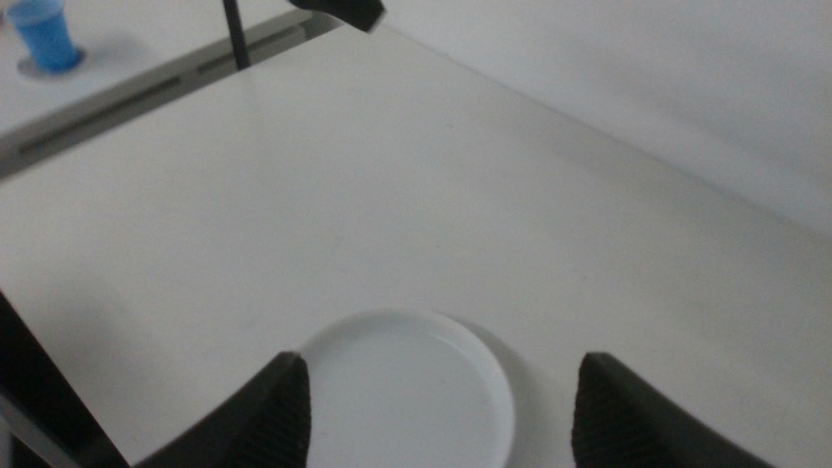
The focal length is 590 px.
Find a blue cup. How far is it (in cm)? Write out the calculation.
Position in the image: (39, 33)
Edges: (25, 43), (66, 28)
Size in the image = √((66 - 25)² + (43 - 28)²) = 44 px
Real size ≈ 5.7 cm
Distance from the camera = focal length × real size / size in the image = 590 × 5.7 / 44 = 76.4 cm
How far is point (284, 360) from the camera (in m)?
0.103
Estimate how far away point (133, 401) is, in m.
0.491
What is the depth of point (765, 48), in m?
0.545
